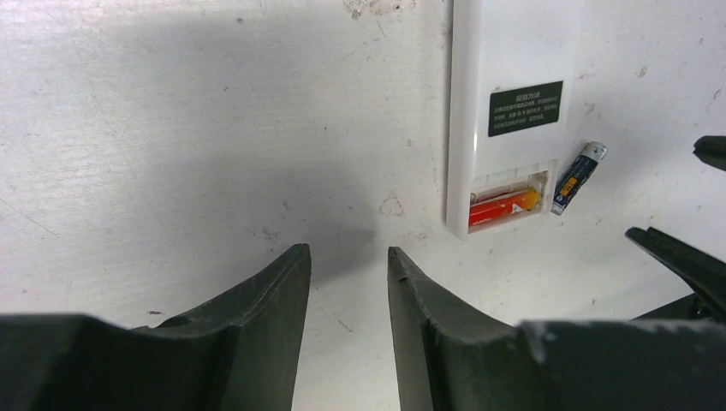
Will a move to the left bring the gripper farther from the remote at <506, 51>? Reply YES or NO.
YES
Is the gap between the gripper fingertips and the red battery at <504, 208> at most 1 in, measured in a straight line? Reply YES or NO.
NO
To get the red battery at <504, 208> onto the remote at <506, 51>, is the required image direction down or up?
up
